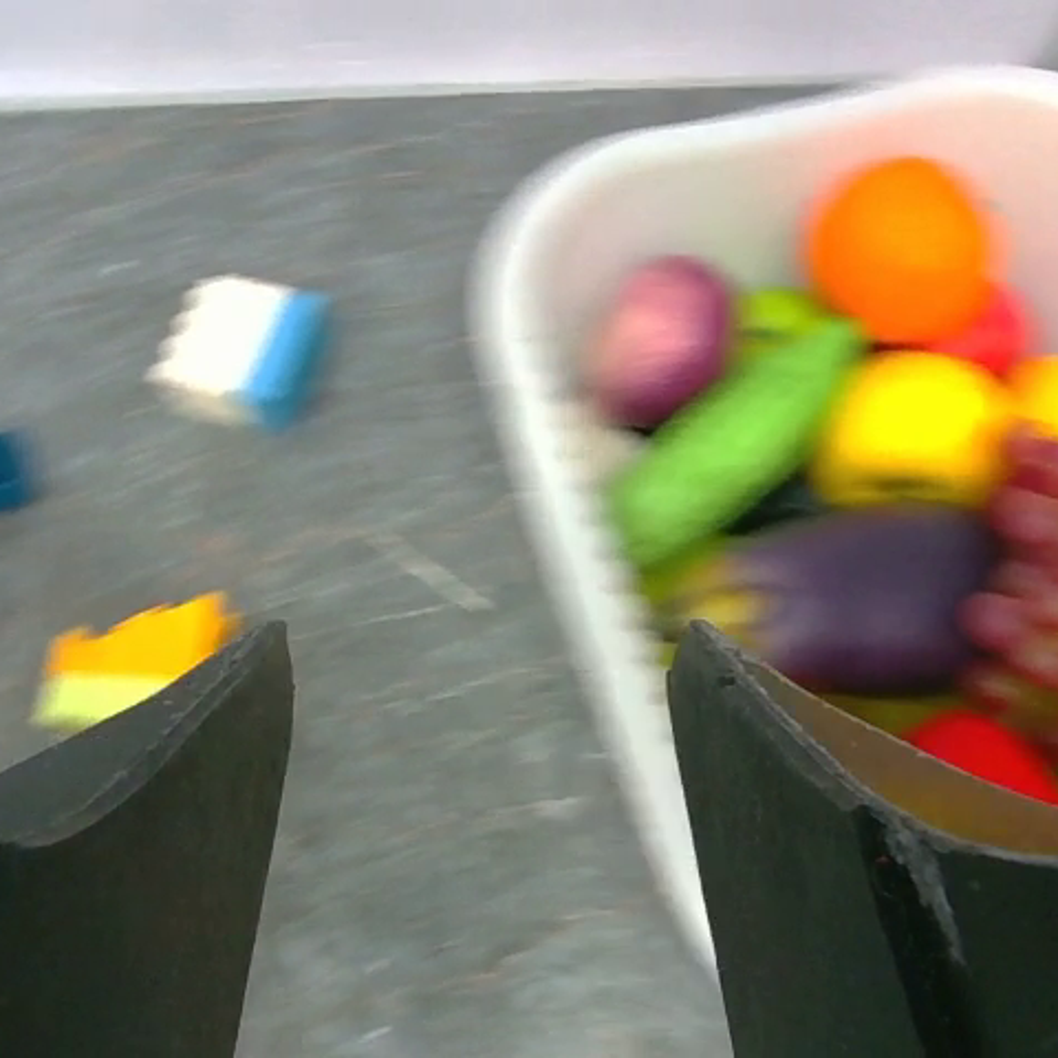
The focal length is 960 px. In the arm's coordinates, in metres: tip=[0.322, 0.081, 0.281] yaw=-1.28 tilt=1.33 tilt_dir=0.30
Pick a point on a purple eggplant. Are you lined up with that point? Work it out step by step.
Purple eggplant: at (836, 594)
Where the gripper would land if lowered vertically: (497, 852)
Offset right in the image ≈ 0.113 m
Offset up in the image ≈ 0.066 m
Image right, in the arm's axes = (cos(yaw), sin(yaw)) = (cos(-1.28), sin(-1.28)) = (0.287, -0.958)
Image up, in the arm's axes = (-sin(yaw), cos(yaw)) = (0.958, 0.287)
Move = offset right × image right + offset up × image up = 0.113 × (0.287, -0.958) + 0.066 × (0.958, 0.287) = (0.096, -0.089) m
Goal = tip + move = (0.322, 0.081) + (0.096, -0.089) = (0.418, -0.008) m
Distance to move = √(0.096² + (-0.089)²) = 0.131 m
Lined up (within 0.02 m)? 0.131 ≥ 0.02, so no
